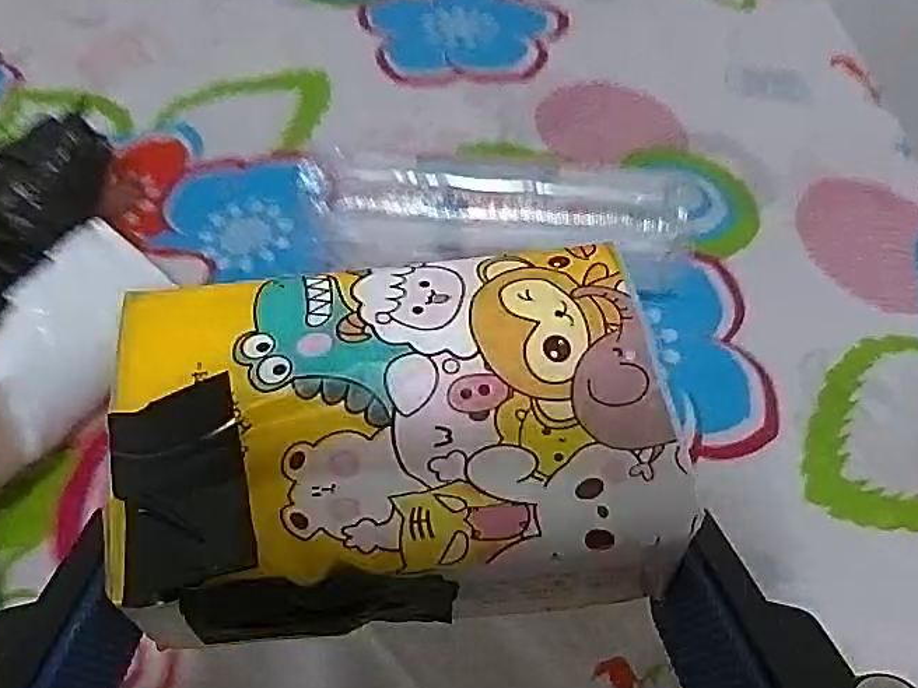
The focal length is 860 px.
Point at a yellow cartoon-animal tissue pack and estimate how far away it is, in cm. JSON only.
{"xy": [333, 452], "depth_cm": 10.5}
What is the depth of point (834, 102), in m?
0.30
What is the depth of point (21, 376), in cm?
18.5
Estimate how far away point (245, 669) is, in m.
0.16
